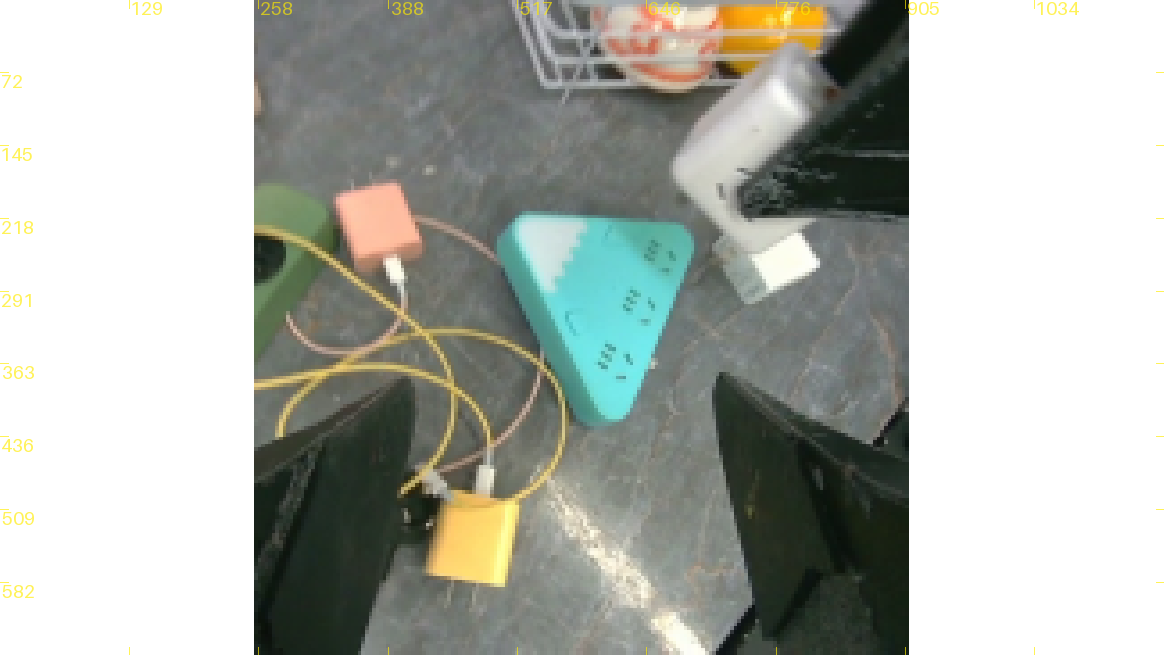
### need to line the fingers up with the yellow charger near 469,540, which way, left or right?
left

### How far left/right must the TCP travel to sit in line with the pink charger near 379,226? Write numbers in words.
left eleven centimetres

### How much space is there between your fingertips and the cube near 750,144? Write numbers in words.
thirteen centimetres

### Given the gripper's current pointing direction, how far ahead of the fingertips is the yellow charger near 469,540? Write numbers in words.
one centimetre

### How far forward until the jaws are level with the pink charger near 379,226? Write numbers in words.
seventeen centimetres

